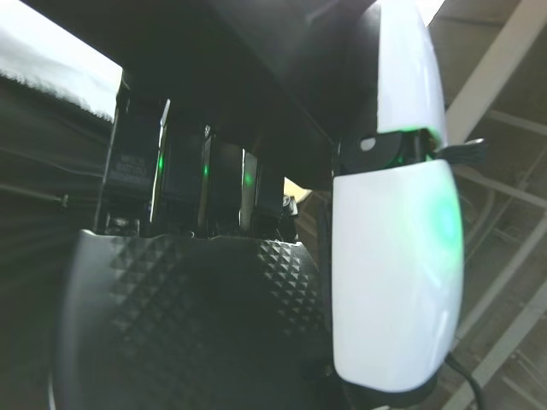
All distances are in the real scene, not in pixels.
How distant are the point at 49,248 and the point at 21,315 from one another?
13.1 centimetres

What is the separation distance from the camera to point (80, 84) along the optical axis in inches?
15.08

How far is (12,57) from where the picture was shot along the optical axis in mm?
328

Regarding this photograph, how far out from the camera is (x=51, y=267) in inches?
20.00

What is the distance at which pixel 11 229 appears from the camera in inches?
18.97

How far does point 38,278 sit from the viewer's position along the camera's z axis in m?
0.482

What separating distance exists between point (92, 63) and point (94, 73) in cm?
1.3

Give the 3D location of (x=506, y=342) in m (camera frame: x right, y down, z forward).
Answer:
(1.568, 0.824, 1.937)

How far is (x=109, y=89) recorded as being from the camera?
15.99 inches

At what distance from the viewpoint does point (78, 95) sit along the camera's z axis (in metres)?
0.386

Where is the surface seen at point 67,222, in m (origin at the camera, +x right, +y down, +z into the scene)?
(-0.430, -0.006, 0.561)

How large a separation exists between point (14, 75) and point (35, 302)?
348 mm

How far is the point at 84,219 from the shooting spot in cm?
58.5

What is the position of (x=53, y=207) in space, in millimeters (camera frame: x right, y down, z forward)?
(-441, -34, 536)

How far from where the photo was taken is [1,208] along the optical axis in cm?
47.4
